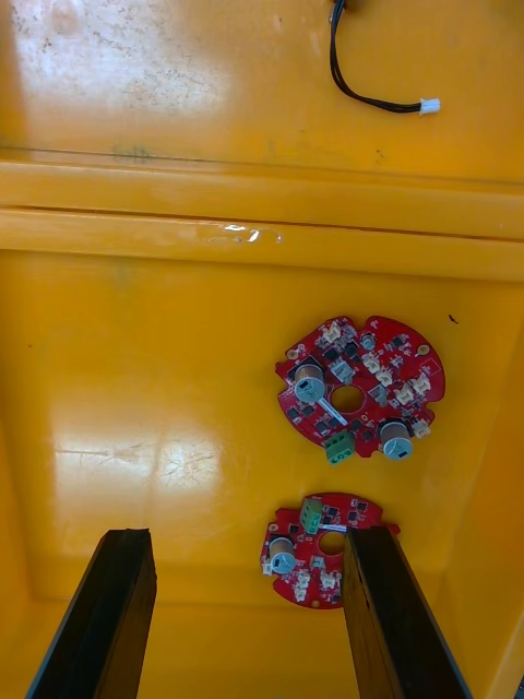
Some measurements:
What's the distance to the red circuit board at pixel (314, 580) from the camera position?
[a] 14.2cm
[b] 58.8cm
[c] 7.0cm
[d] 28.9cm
d
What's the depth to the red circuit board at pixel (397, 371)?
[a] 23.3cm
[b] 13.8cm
a
